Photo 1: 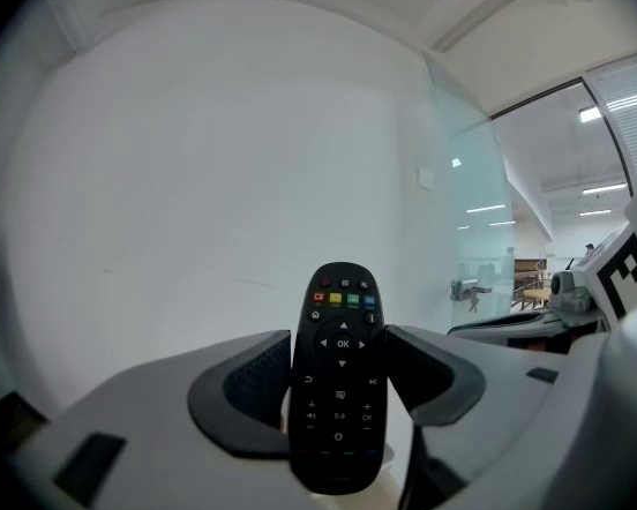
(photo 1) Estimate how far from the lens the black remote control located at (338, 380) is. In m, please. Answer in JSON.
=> {"answer_m": 0.093}
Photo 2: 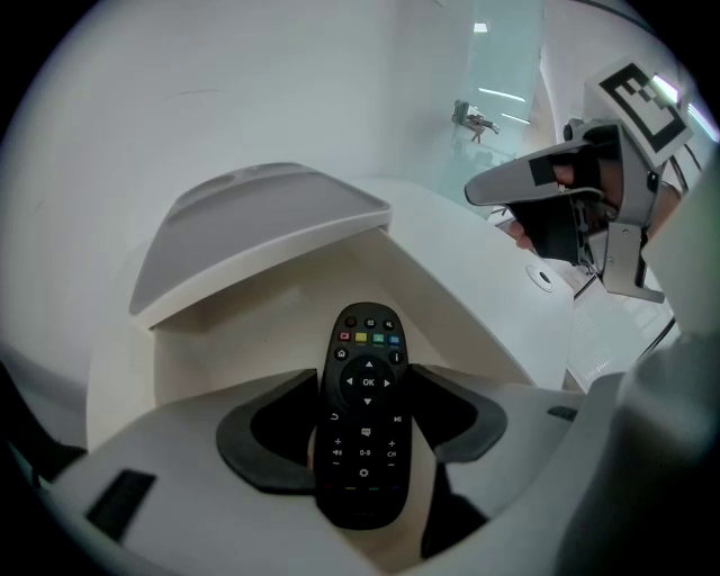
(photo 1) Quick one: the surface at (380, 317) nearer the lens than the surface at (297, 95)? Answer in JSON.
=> {"answer": true}
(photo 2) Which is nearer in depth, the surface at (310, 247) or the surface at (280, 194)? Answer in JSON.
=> {"answer": "surface at (310, 247)"}
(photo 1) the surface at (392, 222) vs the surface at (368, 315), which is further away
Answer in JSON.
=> {"answer": "surface at (392, 222)"}
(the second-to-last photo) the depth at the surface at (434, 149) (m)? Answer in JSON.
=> {"answer_m": 0.607}
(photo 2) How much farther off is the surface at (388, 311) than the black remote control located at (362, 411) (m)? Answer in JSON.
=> {"answer_m": 0.036}
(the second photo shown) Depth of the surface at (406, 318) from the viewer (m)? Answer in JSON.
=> {"answer_m": 0.142}
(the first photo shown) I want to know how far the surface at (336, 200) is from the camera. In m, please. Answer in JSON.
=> {"answer_m": 0.493}
